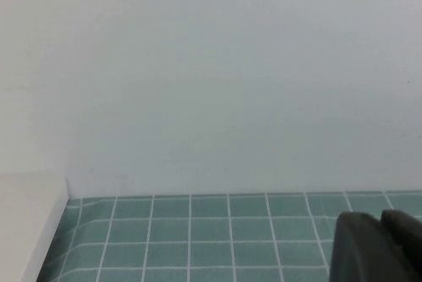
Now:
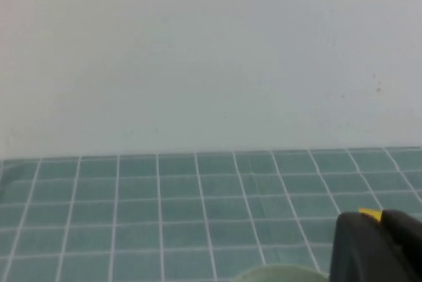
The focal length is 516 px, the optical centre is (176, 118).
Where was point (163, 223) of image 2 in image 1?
[237, 267]
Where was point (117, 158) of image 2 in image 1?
[189, 197]
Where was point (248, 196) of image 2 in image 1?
[322, 240]
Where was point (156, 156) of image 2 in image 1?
[227, 196]
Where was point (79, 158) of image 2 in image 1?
[153, 197]
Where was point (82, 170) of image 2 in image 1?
[155, 210]
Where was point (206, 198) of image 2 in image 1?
[278, 241]
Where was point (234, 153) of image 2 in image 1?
[306, 194]
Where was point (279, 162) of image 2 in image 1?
[353, 204]
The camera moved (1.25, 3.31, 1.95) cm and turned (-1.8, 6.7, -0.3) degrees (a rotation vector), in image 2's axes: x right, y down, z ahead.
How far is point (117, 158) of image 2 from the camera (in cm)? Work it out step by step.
Match in image 1: (189, 197)
Lens distortion: small
With the camera's turn undone = (189, 197) rotated by (1.8, -6.7, 0.3) degrees = (128, 181)
Parallax in y = 181 - 158 = 23 px
Pixels from centre = 181 - 118 = 63 px
Depth = (focal length * move down - pixels from centre * move ahead) / parallax = (516 * 3.31 - 63 * 1.95) / 23 = (1707.96 - 122.85) / 23 = 1585.11 / 23 = 68.9 cm
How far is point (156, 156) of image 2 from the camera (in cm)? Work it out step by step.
Match in image 1: (227, 196)
Lens distortion: small
With the camera's turn undone = (227, 196) rotated by (1.8, -6.7, 0.3) degrees = (166, 179)
Parallax in y = 179 - 156 = 23 px
Pixels from centre = 179 - 118 = 61 px
Depth = (focal length * move down - pixels from centre * move ahead) / parallax = (516 * 3.31 - 61 * 1.95) / 23 = (1707.96 - 118.95) / 23 = 1589.01 / 23 = 69.1 cm
